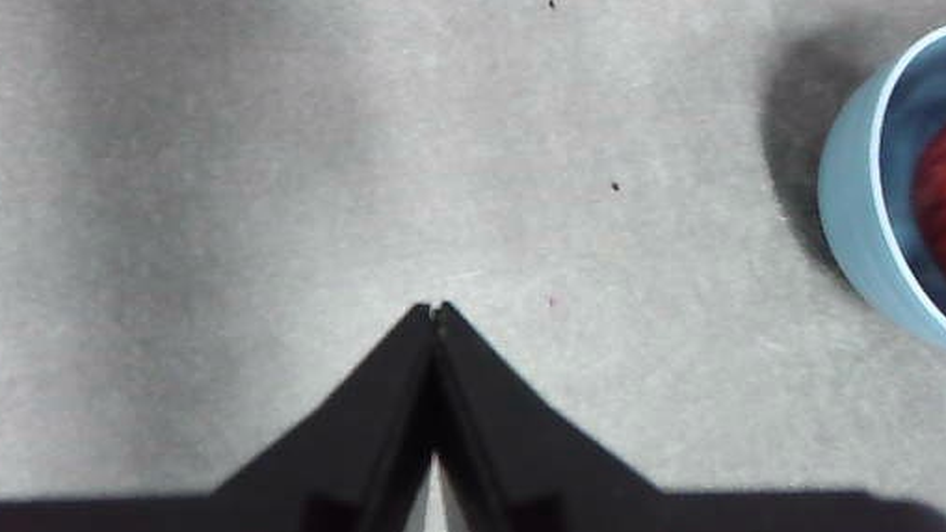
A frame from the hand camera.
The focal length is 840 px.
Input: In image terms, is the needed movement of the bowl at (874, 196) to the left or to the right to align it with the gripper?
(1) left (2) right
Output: (1)
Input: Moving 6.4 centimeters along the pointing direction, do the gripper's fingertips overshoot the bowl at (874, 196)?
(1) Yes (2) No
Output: (2)
